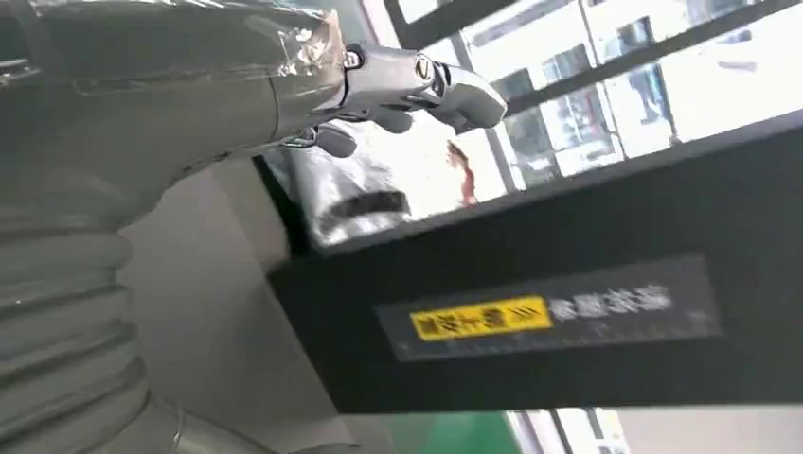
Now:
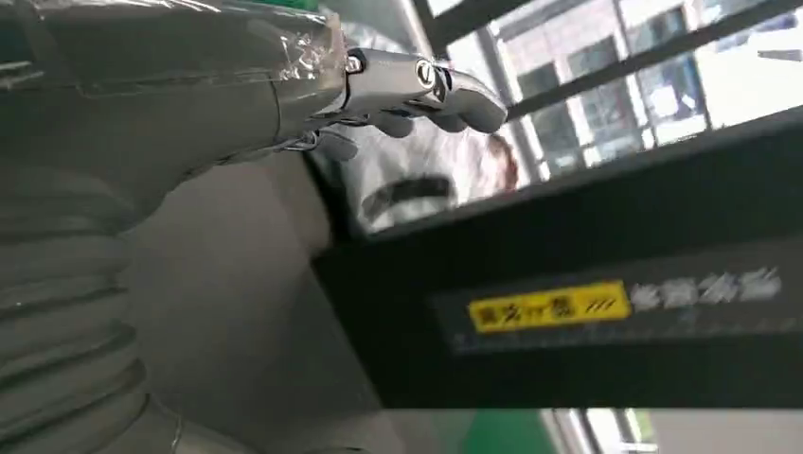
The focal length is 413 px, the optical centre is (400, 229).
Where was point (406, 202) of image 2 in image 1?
[360, 217]
